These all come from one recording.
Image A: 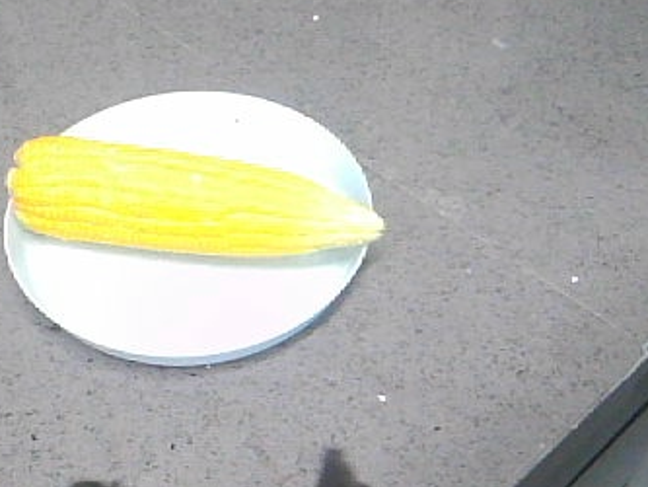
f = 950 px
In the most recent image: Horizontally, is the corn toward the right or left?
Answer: Left.
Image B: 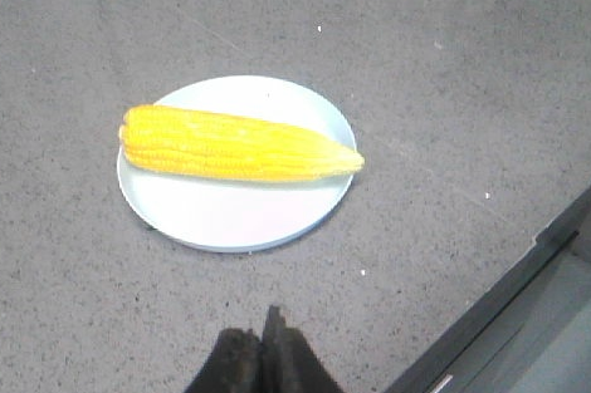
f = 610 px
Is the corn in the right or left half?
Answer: Left.
